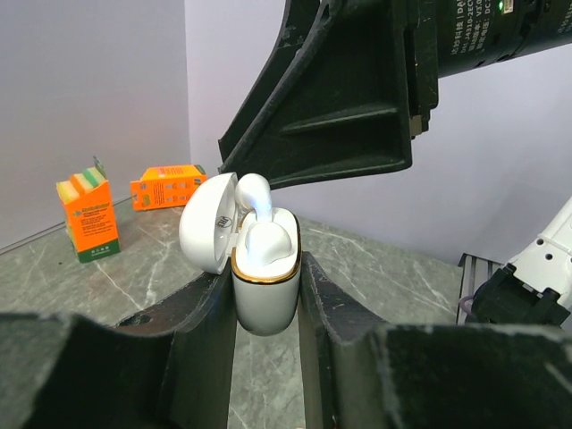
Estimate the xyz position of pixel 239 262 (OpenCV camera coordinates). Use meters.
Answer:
(-0.014, 0.014, 0.110)

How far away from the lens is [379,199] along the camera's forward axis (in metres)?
0.746

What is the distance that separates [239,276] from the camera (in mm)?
105

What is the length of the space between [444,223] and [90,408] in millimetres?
746

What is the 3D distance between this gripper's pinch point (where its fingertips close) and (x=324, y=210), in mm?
680

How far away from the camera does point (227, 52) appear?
0.775m

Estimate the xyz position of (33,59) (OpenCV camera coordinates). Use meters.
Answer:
(-0.416, -0.260, 0.573)

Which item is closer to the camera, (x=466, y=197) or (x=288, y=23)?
(x=288, y=23)

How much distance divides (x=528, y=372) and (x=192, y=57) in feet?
3.004

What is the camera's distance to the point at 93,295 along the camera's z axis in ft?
1.736

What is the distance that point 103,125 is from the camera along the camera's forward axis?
2.345 feet

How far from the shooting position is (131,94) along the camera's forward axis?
0.746m

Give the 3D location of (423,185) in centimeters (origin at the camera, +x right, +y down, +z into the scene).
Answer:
(27.4, -6.2, 69.1)

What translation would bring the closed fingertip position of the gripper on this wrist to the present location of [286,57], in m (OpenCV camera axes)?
(0.007, -0.106, 0.044)

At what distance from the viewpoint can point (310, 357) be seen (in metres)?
0.079

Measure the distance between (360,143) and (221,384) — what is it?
107 mm

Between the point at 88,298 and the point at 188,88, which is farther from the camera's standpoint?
the point at 188,88

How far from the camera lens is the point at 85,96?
66.4cm

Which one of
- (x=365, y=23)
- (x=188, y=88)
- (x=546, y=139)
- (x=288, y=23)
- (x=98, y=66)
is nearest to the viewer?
(x=365, y=23)

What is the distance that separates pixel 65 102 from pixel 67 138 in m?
0.066

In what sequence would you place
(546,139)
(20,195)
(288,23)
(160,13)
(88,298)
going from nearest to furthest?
1. (288,23)
2. (88,298)
3. (546,139)
4. (20,195)
5. (160,13)

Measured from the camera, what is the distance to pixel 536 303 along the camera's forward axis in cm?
36.6

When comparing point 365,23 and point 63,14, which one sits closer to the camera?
point 365,23

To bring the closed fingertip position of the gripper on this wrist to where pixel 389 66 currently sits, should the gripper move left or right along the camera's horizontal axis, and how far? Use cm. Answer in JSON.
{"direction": "right", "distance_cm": 4.5}

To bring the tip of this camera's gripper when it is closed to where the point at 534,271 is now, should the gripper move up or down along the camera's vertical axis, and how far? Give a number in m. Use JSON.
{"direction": "down", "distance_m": 0.042}

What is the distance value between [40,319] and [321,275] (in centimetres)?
8.7

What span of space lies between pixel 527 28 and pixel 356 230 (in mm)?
656
